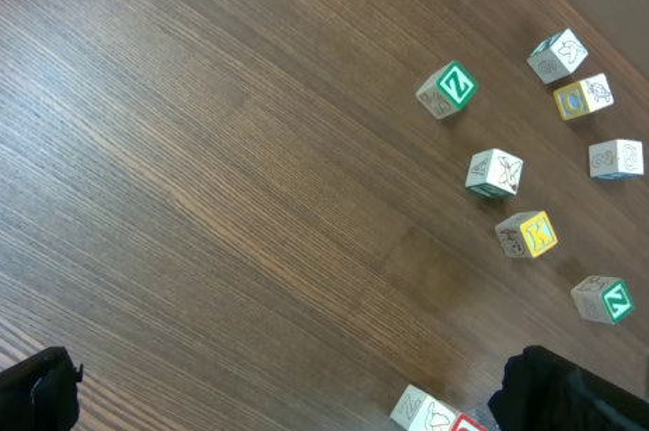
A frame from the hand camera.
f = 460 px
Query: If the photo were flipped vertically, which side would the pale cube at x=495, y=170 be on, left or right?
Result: right
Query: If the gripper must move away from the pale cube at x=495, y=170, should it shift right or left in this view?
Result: left
